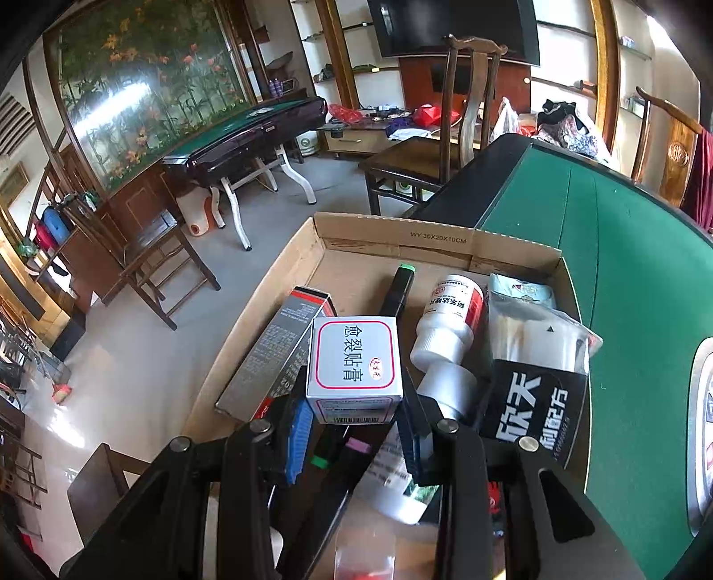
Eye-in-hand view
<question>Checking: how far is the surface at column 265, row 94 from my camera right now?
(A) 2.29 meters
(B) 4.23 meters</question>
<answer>(A) 2.29 meters</answer>
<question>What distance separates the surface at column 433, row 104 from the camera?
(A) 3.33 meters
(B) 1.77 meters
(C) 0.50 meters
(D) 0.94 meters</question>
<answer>(B) 1.77 meters</answer>
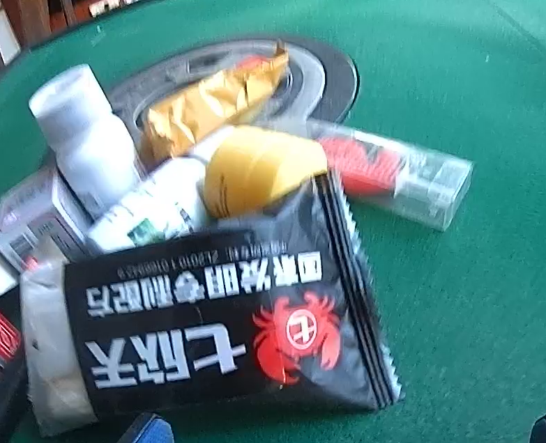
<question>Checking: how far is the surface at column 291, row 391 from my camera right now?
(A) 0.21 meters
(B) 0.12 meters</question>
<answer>(B) 0.12 meters</answer>
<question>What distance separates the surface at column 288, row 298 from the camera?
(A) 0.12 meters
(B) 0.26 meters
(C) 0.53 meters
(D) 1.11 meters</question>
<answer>(A) 0.12 meters</answer>
